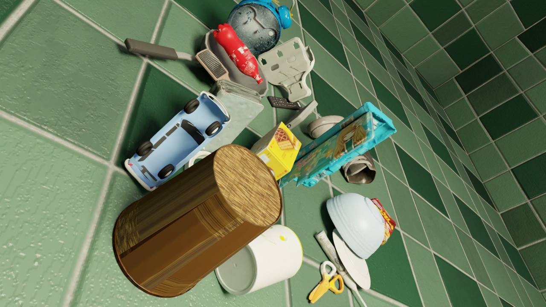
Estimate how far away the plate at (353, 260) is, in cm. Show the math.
Endpoints: (333, 229), (370, 287)
Real span ≈ 14.0 cm
Span in the image = √((370 - 333)² + (287 - 229)²) = 69 px
Focal length ≈ 390 px
Depth = focal length × real span / span in the image = 390 × 14.0 / 69 = 79.1 cm
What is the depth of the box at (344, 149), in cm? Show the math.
Endpoints: (279, 186), (386, 115)
Real span ≈ 24.6 cm
Span in the image = √((386 - 279)² + (186 - 115)²) = 128 px
Depth = focal length × real span / span in the image = 390 × 24.6 / 128 = 75.0 cm
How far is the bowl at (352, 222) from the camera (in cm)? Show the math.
Endpoints: (338, 195), (372, 254)
Real span ≈ 14.7 cm
Span in the image = √((372 - 338)² + (254 - 195)²) = 68 px
Depth = focal length × real span / span in the image = 390 × 14.7 / 68 = 84.3 cm
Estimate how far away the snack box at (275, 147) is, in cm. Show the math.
Endpoints: (262, 137), (290, 170)
Real span ≈ 8.2 cm
Span in the image = √((290 - 262)² + (170 - 137)²) = 43 px
Depth = focal length × real span / span in the image = 390 × 8.2 / 43 = 74.4 cm
